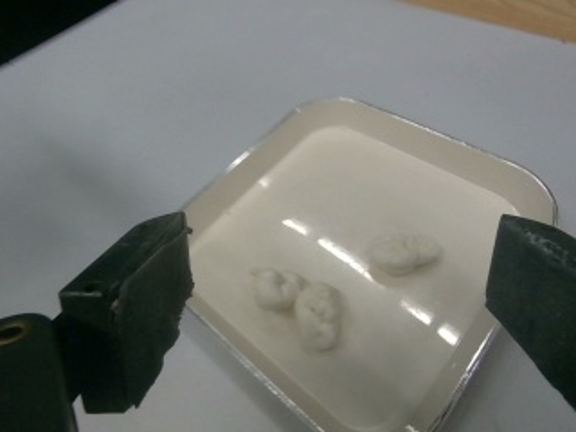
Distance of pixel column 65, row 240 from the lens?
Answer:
~9.2in
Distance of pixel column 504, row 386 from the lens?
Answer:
~5.9in
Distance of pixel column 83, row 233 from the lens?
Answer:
~9.3in
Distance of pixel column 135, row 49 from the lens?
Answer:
~14.1in
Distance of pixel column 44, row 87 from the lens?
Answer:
~13.6in
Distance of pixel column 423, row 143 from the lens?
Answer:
~8.4in
